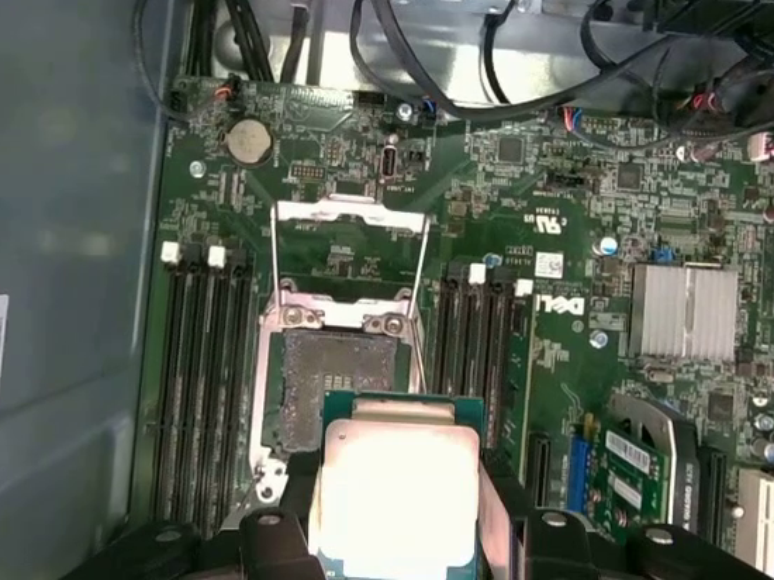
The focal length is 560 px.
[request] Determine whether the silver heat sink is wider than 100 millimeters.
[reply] No.
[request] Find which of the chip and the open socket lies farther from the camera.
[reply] The open socket.
